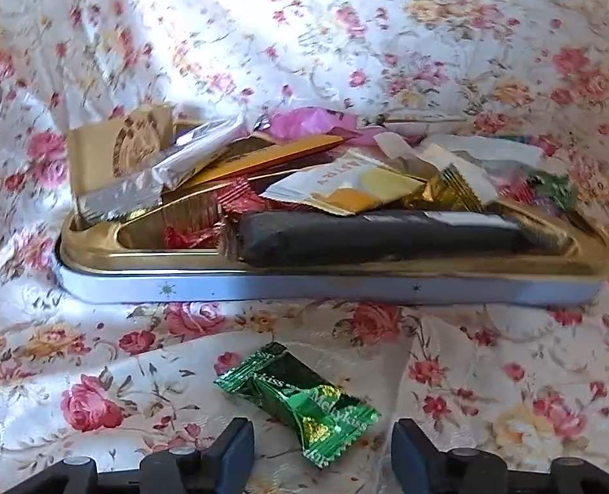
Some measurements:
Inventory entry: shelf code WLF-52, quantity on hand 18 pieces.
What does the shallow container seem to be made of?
It seems to be made of metal.
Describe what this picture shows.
A shallow tin with a gold-colored inside holds an assortment of wrapped items on a floral cloth, with a shiny green wrapped candy lying in front of it near the dark gripper tips.
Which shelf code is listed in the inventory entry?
Shelf code WLF-52
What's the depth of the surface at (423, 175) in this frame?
253 millimetres
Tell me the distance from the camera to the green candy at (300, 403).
163 millimetres
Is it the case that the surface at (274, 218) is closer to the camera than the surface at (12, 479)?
no
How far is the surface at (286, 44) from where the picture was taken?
364 millimetres
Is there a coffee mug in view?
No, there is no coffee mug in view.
